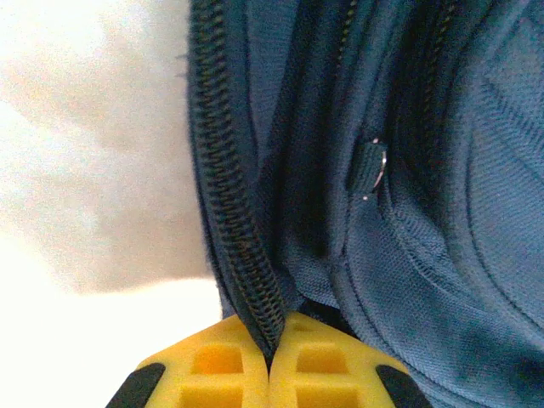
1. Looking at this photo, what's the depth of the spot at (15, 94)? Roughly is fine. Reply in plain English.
It's 8cm away.
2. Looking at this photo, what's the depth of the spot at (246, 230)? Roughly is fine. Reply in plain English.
It's 7cm away.
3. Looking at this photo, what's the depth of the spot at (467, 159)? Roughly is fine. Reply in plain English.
It's 8cm away.
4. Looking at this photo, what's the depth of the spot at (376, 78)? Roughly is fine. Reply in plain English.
It's 8cm away.
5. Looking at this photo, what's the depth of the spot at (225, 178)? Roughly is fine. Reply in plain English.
It's 7cm away.
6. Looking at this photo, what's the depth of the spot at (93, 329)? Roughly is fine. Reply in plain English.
It's 10cm away.
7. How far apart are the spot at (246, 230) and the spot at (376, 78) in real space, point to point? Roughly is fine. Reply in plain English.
Straight line: 5cm.
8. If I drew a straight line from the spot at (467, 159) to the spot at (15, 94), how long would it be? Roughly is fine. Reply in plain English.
Around 11cm.
